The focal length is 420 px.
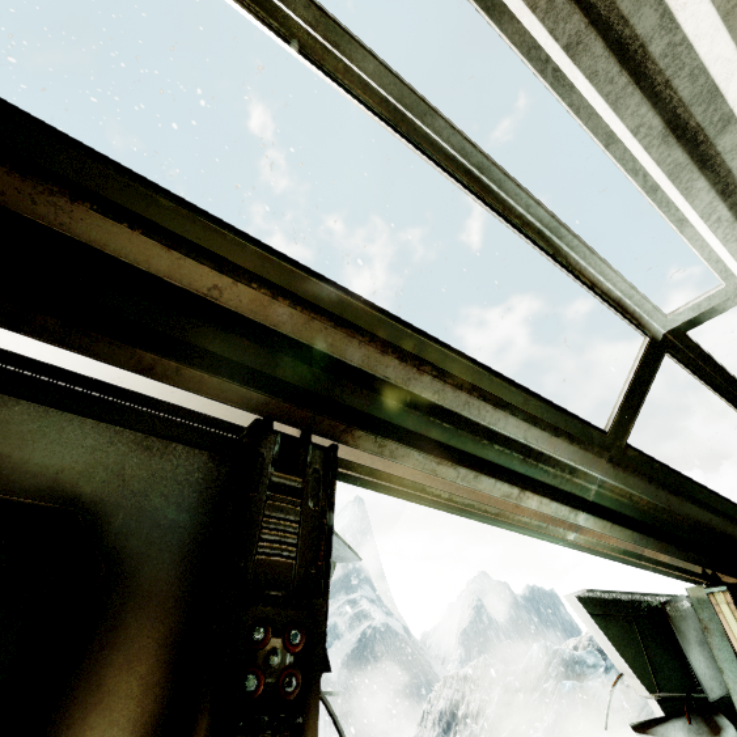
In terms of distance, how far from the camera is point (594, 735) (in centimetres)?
1352

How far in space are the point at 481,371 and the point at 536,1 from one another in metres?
1.28

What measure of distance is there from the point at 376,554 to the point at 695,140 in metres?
79.5

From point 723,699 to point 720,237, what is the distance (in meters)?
3.58

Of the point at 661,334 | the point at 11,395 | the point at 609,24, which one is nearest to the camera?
the point at 11,395

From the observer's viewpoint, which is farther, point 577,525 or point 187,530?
point 577,525

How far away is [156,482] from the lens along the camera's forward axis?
124 centimetres

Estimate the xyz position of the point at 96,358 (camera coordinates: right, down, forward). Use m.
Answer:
(-0.78, -0.03, 1.24)

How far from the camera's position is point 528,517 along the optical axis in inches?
84.3

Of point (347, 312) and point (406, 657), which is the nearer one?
point (347, 312)

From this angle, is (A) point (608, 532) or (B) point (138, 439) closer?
(B) point (138, 439)

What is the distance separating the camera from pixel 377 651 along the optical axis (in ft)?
145

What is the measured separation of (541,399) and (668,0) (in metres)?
1.51

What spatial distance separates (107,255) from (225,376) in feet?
1.56

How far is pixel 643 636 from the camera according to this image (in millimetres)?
3355

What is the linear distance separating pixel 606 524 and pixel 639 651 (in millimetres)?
1706

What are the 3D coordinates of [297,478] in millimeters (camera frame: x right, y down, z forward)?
(-222, 347, 1357)

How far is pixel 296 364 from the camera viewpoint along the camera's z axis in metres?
1.48

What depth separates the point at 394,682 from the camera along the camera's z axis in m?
41.3

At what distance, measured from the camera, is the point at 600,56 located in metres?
1.29

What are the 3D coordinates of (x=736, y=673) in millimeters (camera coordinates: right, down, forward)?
(2534, 2095, 2873)

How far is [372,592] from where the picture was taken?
196 feet

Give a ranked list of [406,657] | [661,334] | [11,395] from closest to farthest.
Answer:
[11,395], [661,334], [406,657]
